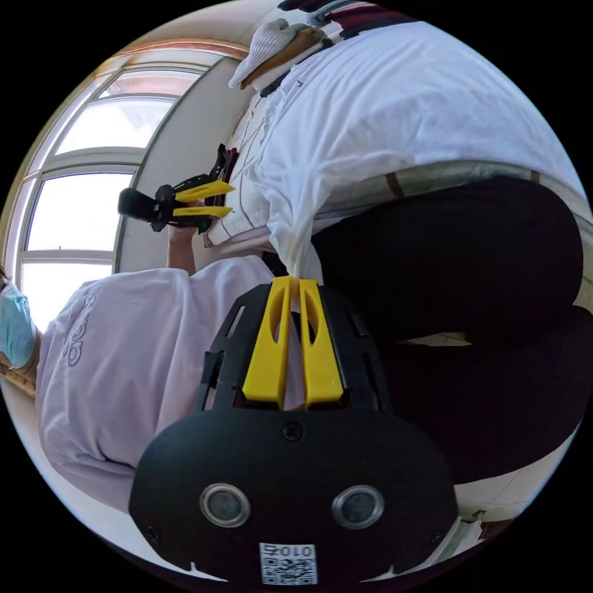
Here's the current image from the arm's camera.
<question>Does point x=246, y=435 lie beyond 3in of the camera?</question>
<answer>no</answer>
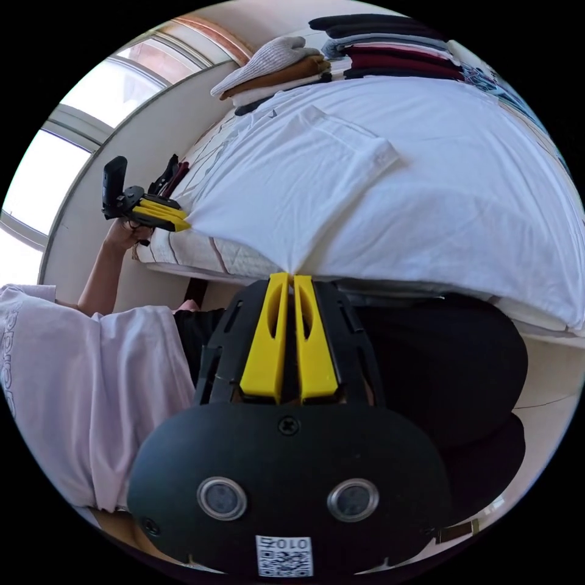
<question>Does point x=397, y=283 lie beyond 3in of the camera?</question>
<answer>yes</answer>
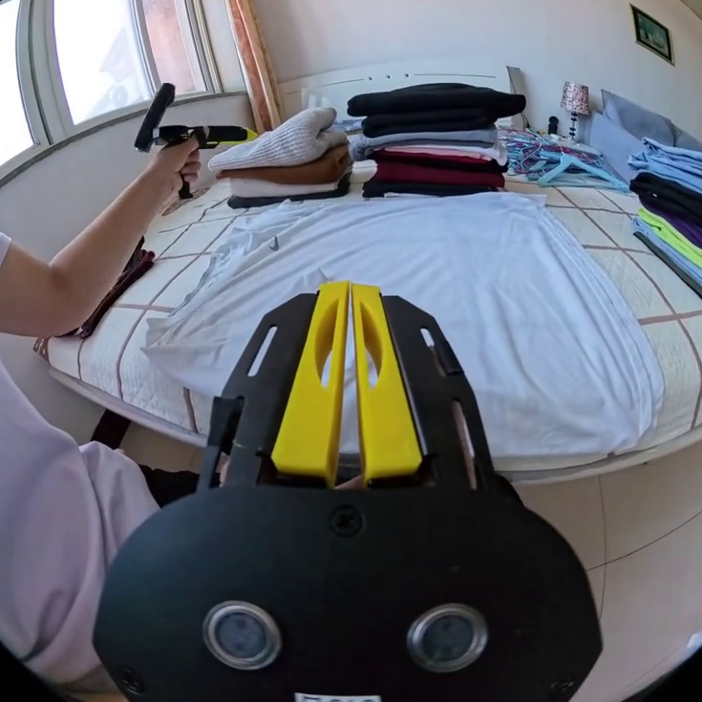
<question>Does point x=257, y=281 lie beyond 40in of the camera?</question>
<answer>no</answer>
